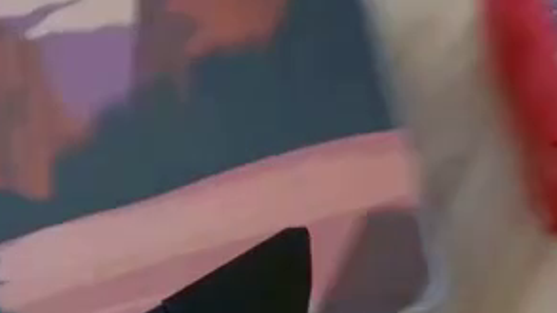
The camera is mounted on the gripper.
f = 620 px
Prompt: Point (61, 294): less than 7 centimeters from camera?
Response: No

Prompt: So how far away from us is point (518, 59) in this picture?
Response: 11.9 centimeters from the camera.

Prompt: Of point (293, 109) and point (21, 33), which is a longer way from the camera?
Response: My answer is point (21, 33).

Prompt: From where this photo was taken, how far away is point (50, 0)?
Response: About 19.1 centimeters from the camera.

Prompt: How much is the distance from point (50, 0) to point (518, 59)?
Response: Close to 13.5 centimeters.

Prompt: Depth of point (438, 114) from the viewer?
Response: Somewhere near 16.2 centimeters.

